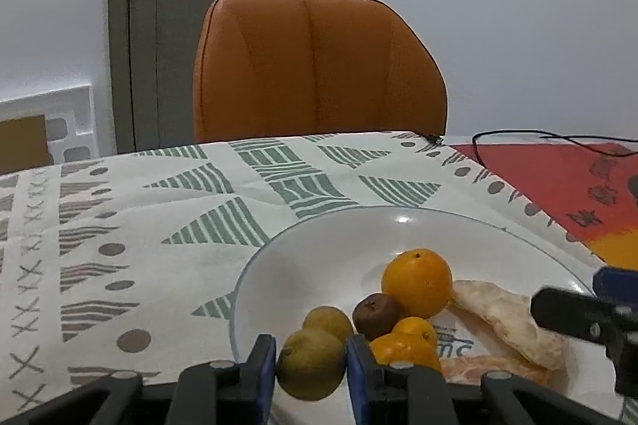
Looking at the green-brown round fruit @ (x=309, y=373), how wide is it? A gripper closing on the green-brown round fruit @ (x=309, y=373) needs an opening of about 0.8 inches.
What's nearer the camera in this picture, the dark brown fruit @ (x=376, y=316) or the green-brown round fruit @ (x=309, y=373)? Looking at the dark brown fruit @ (x=376, y=316) and the green-brown round fruit @ (x=309, y=373), what sits nearer the lens is the green-brown round fruit.
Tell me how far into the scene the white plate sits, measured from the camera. The white plate sits 10.4 inches from the camera.
